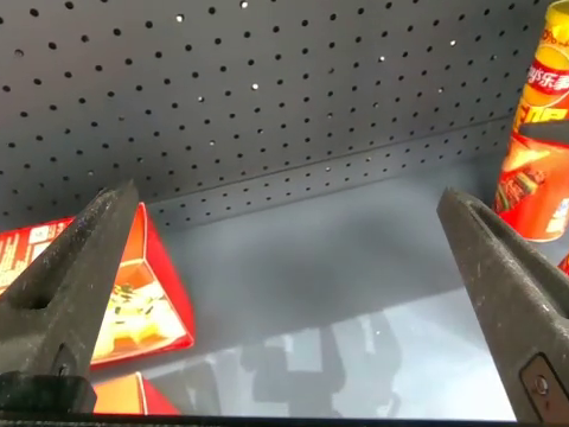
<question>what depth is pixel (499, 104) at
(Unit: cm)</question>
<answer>47.3 centimeters</answer>
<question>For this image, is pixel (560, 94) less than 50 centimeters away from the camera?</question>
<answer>yes</answer>
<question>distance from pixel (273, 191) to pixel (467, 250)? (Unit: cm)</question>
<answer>36.2 centimeters</answer>
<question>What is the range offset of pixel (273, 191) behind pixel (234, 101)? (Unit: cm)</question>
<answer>9.4 centimeters</answer>
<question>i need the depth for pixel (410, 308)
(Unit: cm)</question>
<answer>38.5 centimeters</answer>
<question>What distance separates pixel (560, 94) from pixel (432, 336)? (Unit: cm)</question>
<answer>22.2 centimeters</answer>
